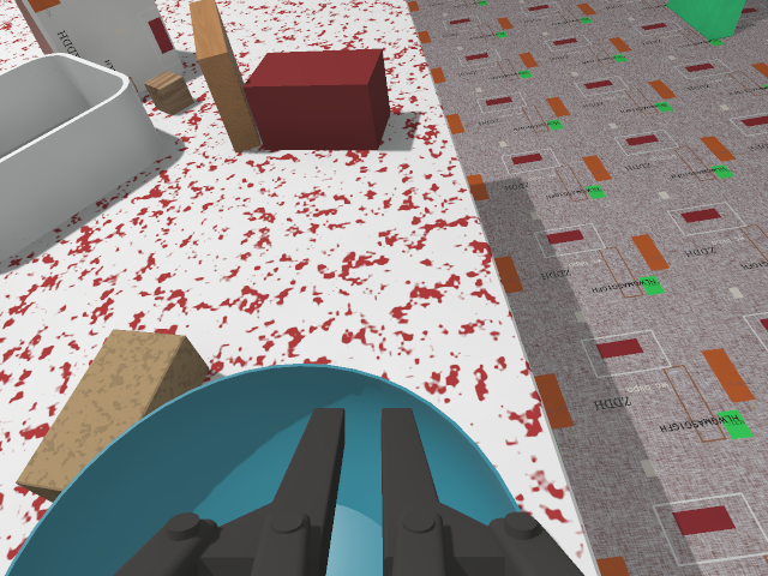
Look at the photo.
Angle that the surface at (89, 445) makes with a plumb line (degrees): 90 degrees
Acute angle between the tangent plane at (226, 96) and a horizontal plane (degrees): 90 degrees
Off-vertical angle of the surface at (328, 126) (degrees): 0 degrees
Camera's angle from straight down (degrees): 41 degrees
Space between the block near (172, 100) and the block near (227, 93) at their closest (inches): 1.1 inches
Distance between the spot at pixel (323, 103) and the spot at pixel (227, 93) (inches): 3.0 inches
